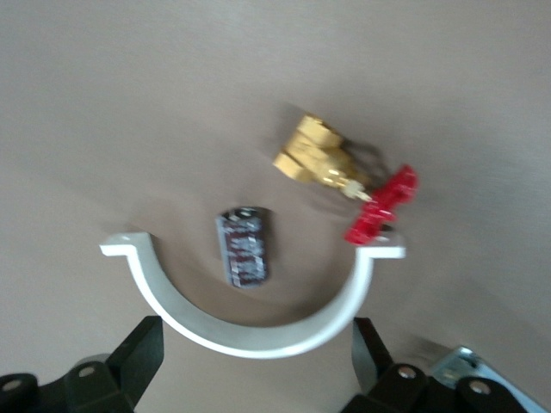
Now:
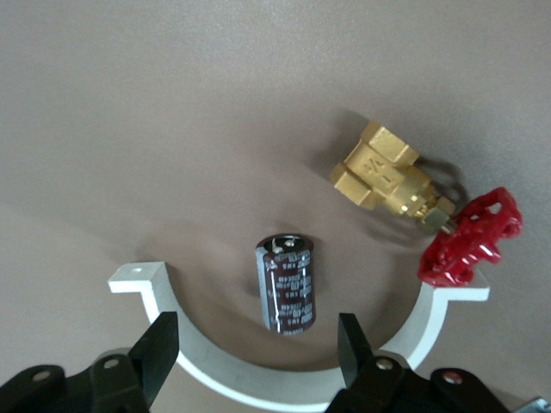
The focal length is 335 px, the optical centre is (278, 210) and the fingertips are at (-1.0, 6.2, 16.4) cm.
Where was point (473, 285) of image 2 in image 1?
[390, 244]
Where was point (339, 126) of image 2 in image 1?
[282, 116]
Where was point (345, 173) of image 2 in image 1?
[281, 153]
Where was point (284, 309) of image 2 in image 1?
[240, 266]
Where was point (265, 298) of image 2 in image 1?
[225, 257]
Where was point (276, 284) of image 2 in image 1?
[231, 244]
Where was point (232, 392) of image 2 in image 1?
[204, 341]
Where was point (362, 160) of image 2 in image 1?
[294, 142]
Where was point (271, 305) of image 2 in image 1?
[229, 262]
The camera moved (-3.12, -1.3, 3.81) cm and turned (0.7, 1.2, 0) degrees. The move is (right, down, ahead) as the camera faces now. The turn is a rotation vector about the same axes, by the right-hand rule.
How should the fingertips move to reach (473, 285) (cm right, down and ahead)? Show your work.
Same point in image 1: (390, 244)
Lens distortion: small
Without the rotation = (390, 244) rotated by (-0.7, -1.2, 0) degrees = (382, 248)
Parallax in x = 382 - 473 = -91 px
Pixels from centre = 382 - 278 = 104 px
Depth = (focal length · move right - pixels from centre · move ahead) / parallax = (335 · (-3.12) - 104 · 3.81) / (-91) = (-1045.2 - 396.24) / (-91) = -1441.44 / (-91) = 15.8 cm
Right of the camera = (x - centre x) · depth / focal length = (473 - 278) · 15.8 / 335 = 9.2 cm
Down from the camera = (y - centre y) · depth / focal length = (285 - 210) · 15.8 / 335 = 3.5 cm
Offset = (right, down, depth) - fingertips = (9.2, 3.5, 15.8) - (-1.0, 6.2, 16.4) = (10.2, -2.7, -0.6) cm
Would closing now pinch that exact spot? no
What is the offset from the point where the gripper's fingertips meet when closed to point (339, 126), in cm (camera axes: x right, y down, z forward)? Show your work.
Same point in image 1: (282, 116)
Lens distortion: small
Without the rotation = (282, 116) rotated by (-0.7, -1.2, 0) degrees = (275, 120)
Parallax in x = 275 - 339 = -64 px
Pixels from centre = 275 - 278 = -3 px
Depth = (focal length · move right - pixels from centre · move ahead) / parallax = (335 · (-3.12) - (-3) · 3.81) / (-64) = (-1045.2 - (-11.43)) / (-64) = -1033.77 / (-64) = 16.2 cm
Right of the camera = (x - centre x) · depth / focal length = (339 - 278) · 16.2 / 335 = 2.9 cm
Down from the camera = (y - centre y) · depth / focal length = (126 - 210) · 16.2 / 335 = -4.1 cm
Offset = (right, down, depth) - fingertips = (2.9, -4.1, 16.2) - (-1.0, 6.2, 16.4) = (3.9, -10.3, -0.2) cm
Would closing now pinch that exact spot? no
